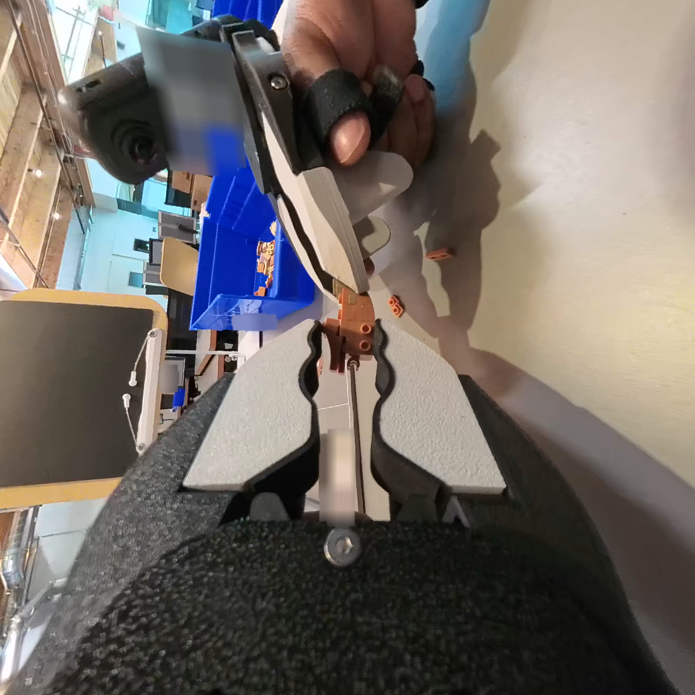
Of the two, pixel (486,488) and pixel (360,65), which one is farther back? Pixel (360,65) is the more distant one.
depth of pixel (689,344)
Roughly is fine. Its depth is about 9 centimeters.
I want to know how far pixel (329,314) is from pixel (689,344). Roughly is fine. 24 centimeters
